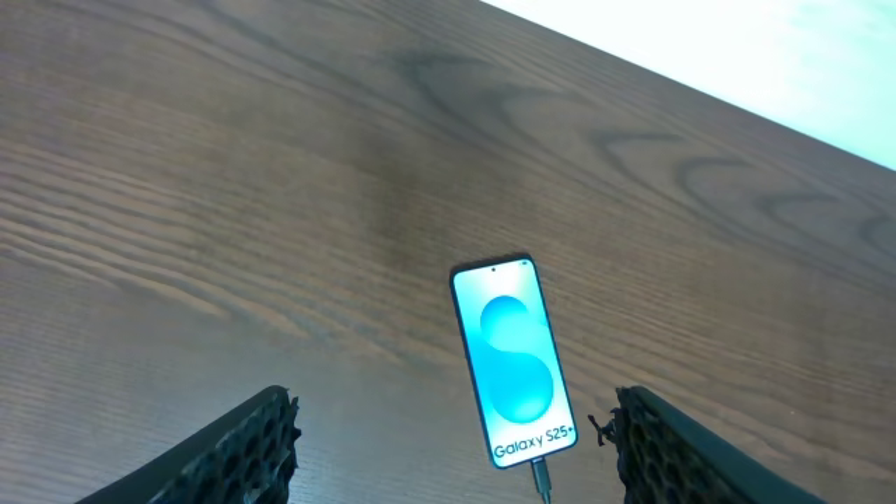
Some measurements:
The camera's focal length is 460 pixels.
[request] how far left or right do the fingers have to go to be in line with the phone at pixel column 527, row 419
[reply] Right by 5.9 centimeters.
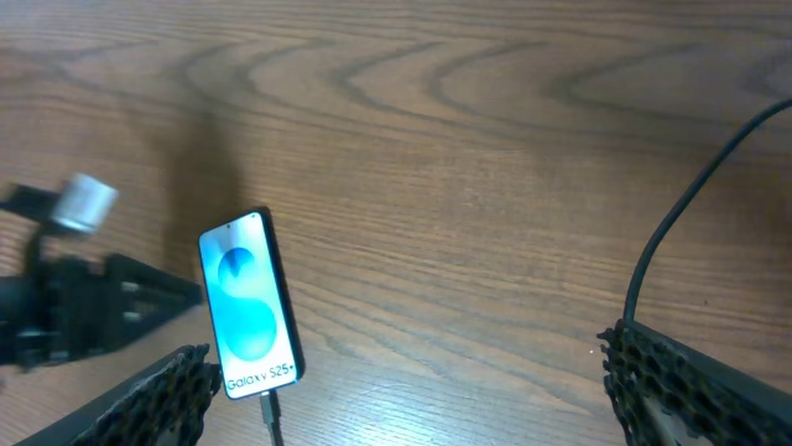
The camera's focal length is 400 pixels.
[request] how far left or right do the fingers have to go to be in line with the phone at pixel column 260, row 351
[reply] Left by 11.5 centimeters.
